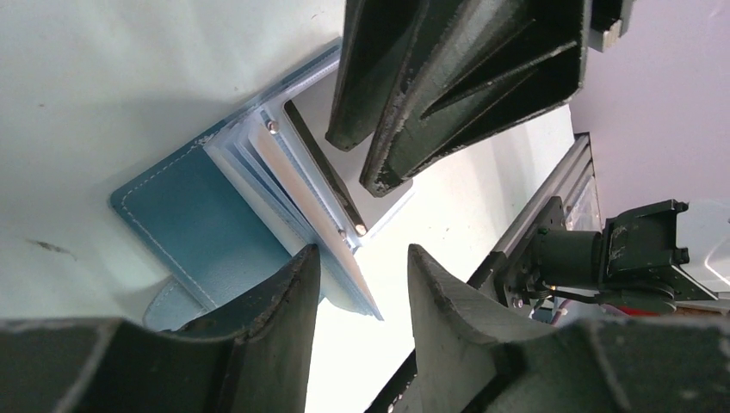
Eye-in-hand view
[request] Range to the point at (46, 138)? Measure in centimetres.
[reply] 12.4
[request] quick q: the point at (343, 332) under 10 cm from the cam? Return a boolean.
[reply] false
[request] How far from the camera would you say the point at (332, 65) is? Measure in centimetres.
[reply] 19.9
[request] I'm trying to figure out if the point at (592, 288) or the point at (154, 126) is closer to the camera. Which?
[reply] point at (154, 126)
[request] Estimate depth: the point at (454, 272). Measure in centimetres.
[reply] 31.0
